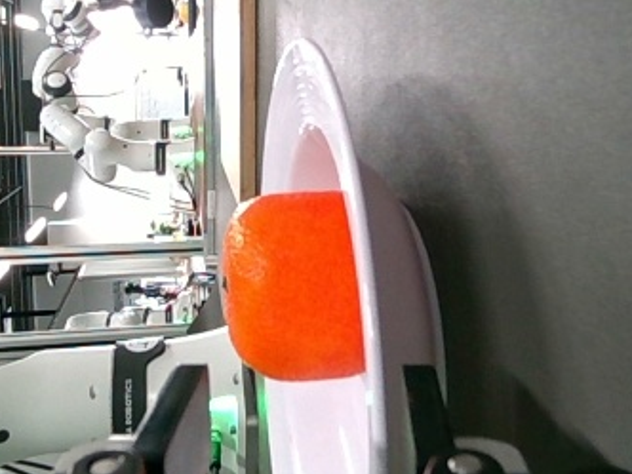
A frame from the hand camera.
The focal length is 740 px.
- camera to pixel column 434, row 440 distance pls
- 12.9 centimetres.
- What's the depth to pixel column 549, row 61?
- Maybe 15.2 centimetres.
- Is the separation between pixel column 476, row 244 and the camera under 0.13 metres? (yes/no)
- No.
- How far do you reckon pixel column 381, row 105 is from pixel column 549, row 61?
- I get 12.8 centimetres.
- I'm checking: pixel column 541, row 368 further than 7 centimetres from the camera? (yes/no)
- Yes.
